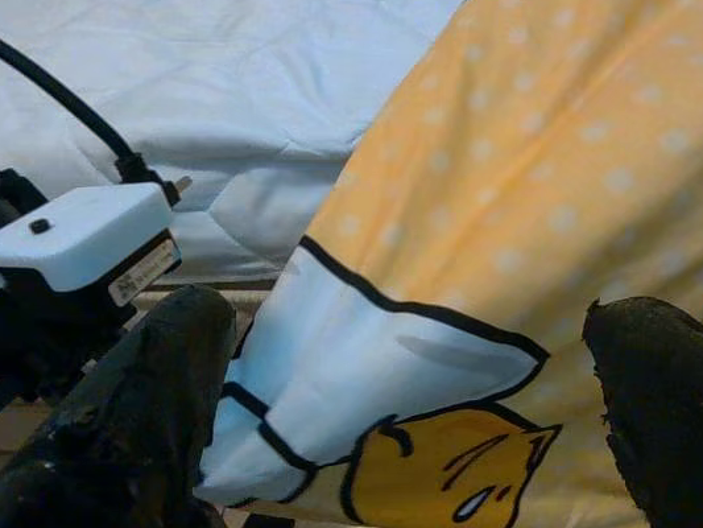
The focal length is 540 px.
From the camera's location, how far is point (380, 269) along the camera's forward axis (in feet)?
0.732

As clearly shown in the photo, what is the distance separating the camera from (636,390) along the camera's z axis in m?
0.083

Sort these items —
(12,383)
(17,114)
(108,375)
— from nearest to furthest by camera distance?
(108,375), (12,383), (17,114)

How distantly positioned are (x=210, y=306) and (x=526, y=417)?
0.180 meters

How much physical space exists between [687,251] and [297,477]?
0.196 metres

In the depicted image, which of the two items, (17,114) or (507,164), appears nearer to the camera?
(507,164)

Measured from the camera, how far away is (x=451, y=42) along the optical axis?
0.895ft

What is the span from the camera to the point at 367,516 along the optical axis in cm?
24.6

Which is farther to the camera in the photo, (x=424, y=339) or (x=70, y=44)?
(x=70, y=44)

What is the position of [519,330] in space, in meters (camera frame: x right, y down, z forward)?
(0.065, 0.026, 0.207)

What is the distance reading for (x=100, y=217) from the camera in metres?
0.173

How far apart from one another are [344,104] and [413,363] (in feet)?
0.515

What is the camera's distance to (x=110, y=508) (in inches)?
2.40

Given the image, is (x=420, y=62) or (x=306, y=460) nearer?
(x=306, y=460)

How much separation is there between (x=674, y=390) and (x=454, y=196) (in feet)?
0.560

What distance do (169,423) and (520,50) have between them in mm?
248

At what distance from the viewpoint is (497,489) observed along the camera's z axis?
0.833 feet

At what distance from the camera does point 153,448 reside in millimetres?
67

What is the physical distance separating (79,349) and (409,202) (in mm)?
140

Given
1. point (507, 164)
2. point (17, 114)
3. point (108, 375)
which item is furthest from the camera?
point (17, 114)

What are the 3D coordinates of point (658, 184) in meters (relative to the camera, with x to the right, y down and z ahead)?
(0.132, -0.034, 0.226)

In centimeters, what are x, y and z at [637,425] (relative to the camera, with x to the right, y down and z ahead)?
(4.5, 2.6, 8.3)

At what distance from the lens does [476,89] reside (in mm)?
259
